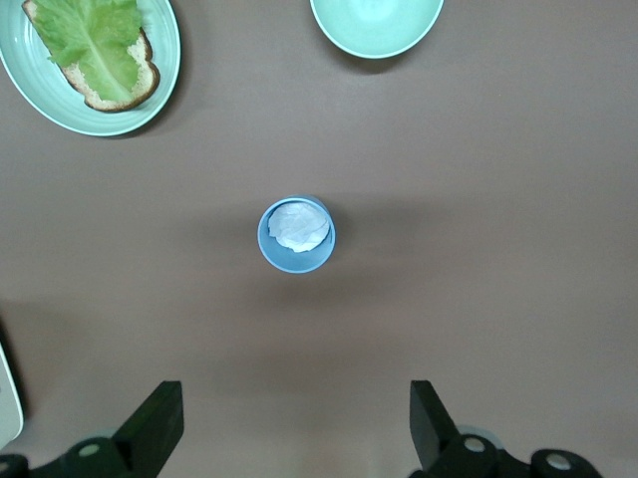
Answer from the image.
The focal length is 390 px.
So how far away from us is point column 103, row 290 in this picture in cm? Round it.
about 52 centimetres

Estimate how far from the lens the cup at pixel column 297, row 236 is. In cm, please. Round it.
about 45 centimetres

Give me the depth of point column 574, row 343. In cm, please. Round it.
about 54 centimetres

